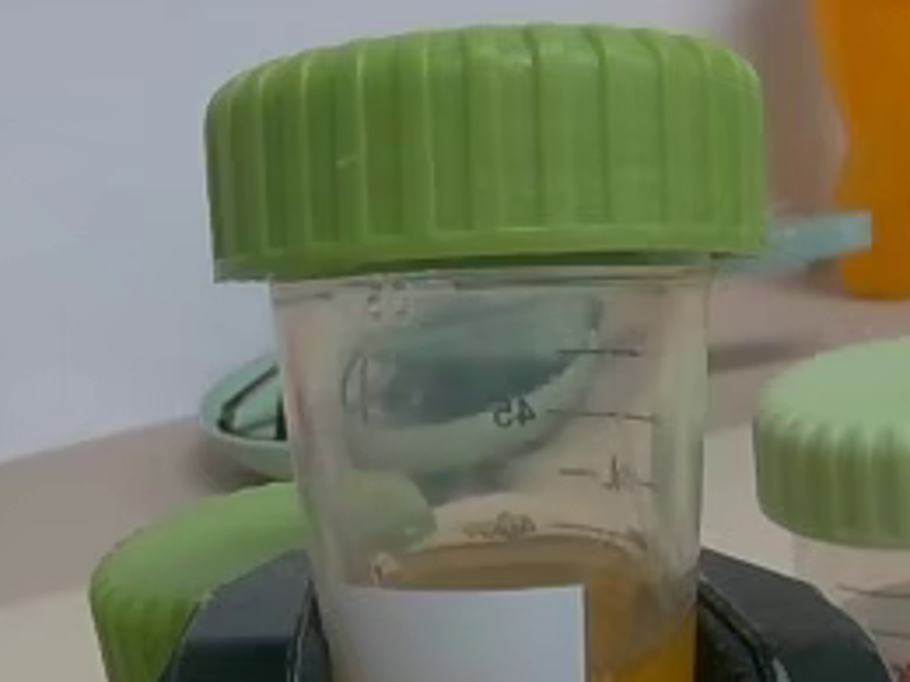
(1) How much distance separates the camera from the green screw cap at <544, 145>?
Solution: It's 7.0 cm away.
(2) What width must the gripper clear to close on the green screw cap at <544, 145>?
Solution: Roughly 1.1 cm.
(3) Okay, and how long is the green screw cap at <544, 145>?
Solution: That's around 3.2 cm.
